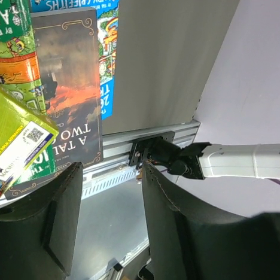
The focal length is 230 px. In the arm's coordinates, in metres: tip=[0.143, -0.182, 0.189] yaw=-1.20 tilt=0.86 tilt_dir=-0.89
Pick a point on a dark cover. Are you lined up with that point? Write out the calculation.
Dark cover: at (68, 94)
Spot straight below the gripper: (27, 113)
Error right in the image ≈ 0.068 m
Error up in the image ≈ -0.017 m (as if seen from straight overhead; perspective puts the point's pixel above the landing spot)
Image right, in the arm's axes = (cos(yaw), sin(yaw)) = (cos(-1.20), sin(-1.20)) = (0.362, -0.932)
Image up, in the arm's axes = (-sin(yaw), cos(yaw)) = (0.932, 0.362)
Move = error right · image right + error up · image up = 0.068 · (0.362, -0.932) + (-0.017) · (0.932, 0.362) = (0.009, -0.070) m
New position = tip + move = (0.143, -0.182) + (0.009, -0.070) = (0.152, -0.252) m
Length of the move = √(0.009² + (-0.070)²) = 0.071 m
Lined up (within 0.02 m)? 0.071 ≥ 0.02, so no
